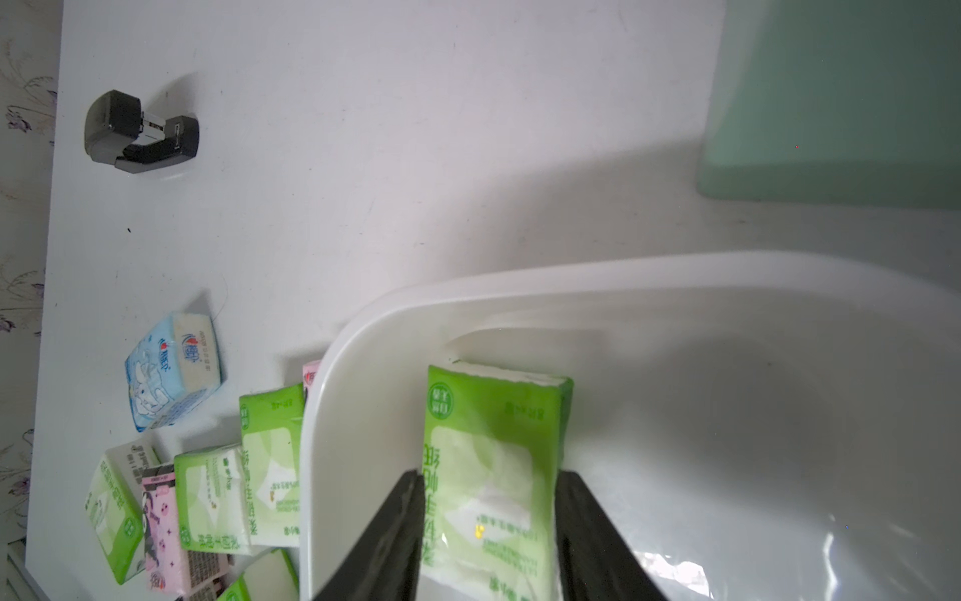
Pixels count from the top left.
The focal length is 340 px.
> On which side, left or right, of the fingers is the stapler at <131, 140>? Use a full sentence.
The stapler at <131, 140> lies to the gripper's left.
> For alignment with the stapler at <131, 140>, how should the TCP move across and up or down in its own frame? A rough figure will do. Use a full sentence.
In the gripper frame, pointing the fingers straight at the stapler at <131, 140> calls for a shift of 10 in to the left and 3 in up.
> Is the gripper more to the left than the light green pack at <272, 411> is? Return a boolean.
false
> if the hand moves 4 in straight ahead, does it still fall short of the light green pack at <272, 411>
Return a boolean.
false
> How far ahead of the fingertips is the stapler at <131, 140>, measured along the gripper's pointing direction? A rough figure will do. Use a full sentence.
Projected onto the approach axis, the distance from the fingertips to the stapler at <131, 140> comes to 7 in.
